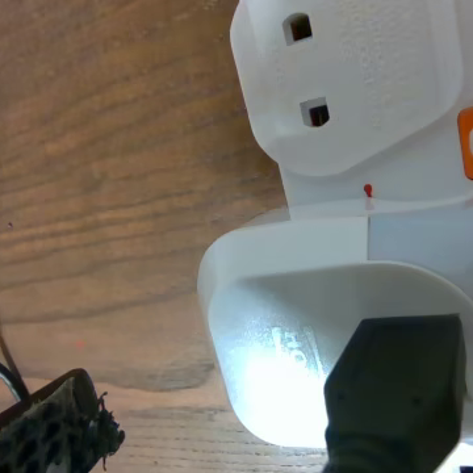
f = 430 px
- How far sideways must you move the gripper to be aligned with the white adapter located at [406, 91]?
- 2.4 cm to the right
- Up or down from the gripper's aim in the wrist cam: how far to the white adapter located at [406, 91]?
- 6.1 cm up
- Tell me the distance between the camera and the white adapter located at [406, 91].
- 9.0 cm
